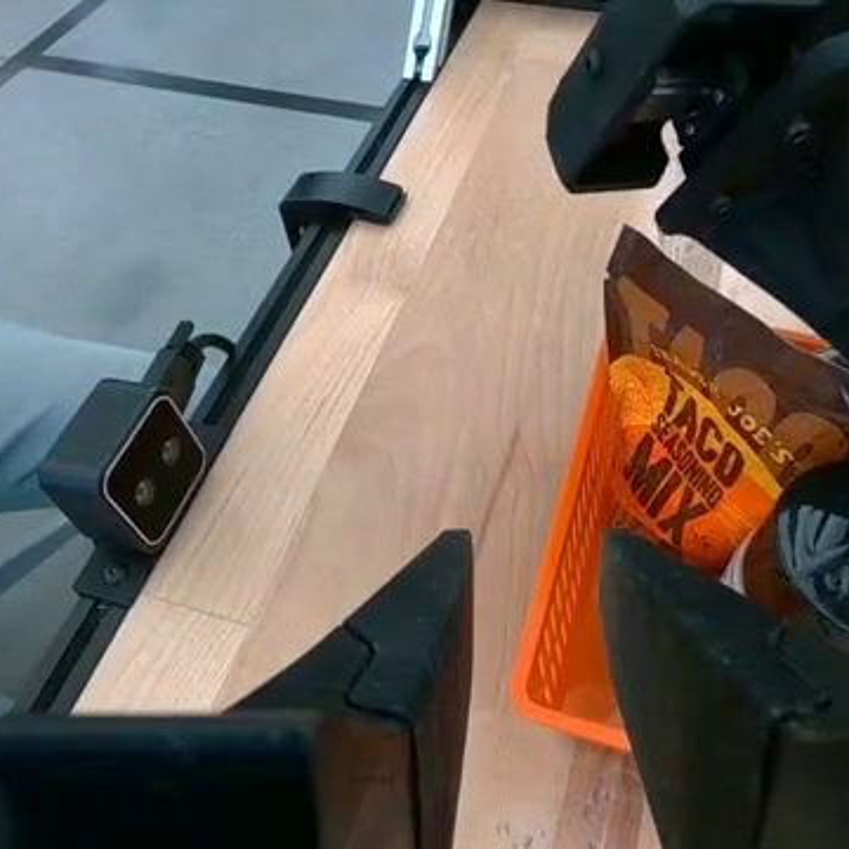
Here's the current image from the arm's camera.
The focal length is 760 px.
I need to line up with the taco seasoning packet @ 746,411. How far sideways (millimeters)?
Around 55 millimeters right.
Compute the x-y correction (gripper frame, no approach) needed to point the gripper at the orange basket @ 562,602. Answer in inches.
Move the gripper 0.8 inches right and 2.9 inches down.
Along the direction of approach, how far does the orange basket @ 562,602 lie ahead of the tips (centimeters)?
About 10.1 centimeters.
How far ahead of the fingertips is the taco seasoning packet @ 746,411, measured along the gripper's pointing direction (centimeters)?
Around 6.9 centimeters to go.
